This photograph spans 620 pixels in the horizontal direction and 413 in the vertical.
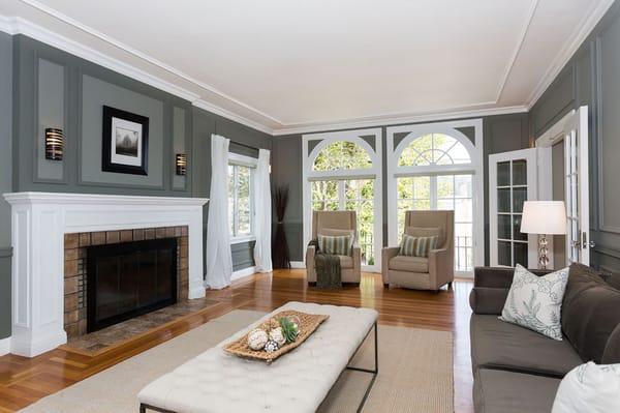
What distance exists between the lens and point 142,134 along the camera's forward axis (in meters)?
4.06

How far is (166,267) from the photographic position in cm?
432

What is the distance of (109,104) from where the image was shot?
3.67 m

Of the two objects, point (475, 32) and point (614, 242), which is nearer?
point (614, 242)

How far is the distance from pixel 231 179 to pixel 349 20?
143 inches

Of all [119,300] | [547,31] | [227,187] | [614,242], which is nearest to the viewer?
[614,242]

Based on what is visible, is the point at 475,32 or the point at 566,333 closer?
the point at 566,333

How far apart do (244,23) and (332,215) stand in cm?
352

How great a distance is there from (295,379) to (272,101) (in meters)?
4.36

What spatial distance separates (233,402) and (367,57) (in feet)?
11.2

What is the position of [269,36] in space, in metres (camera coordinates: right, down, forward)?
(-0.38, -1.56, 3.25)

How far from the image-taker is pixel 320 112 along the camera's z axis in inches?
227

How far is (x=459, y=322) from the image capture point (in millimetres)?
3623

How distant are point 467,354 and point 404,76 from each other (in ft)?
10.0

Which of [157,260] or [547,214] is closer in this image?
[547,214]

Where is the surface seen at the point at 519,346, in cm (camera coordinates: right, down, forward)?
(115, 77, 194)

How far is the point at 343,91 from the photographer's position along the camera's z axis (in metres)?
4.76

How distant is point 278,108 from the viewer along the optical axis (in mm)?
5539

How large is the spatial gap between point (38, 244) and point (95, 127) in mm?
1256

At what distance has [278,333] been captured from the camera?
72.1 inches

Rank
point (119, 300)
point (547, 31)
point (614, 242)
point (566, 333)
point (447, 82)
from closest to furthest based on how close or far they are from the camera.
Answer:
1. point (566, 333)
2. point (614, 242)
3. point (547, 31)
4. point (119, 300)
5. point (447, 82)

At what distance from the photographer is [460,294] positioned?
187 inches

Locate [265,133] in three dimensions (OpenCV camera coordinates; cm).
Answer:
(-87, -143, 686)
